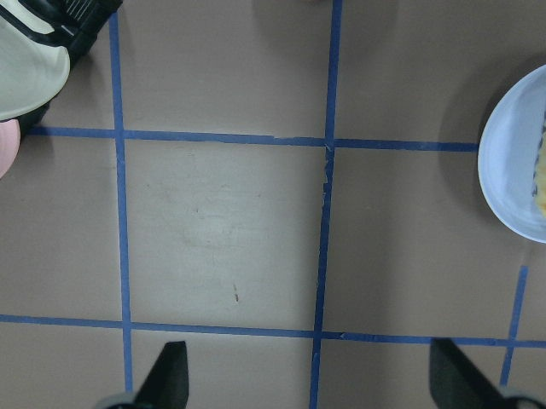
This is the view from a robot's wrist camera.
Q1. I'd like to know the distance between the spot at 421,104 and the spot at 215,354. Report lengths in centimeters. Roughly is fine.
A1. 39 centimeters

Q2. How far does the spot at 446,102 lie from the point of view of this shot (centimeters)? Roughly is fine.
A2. 44 centimeters

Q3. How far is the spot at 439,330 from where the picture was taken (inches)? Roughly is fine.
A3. 19 inches

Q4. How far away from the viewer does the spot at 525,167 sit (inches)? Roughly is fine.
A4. 18 inches

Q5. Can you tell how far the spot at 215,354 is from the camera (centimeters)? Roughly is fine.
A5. 51 centimeters

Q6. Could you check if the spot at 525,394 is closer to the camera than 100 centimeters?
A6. yep

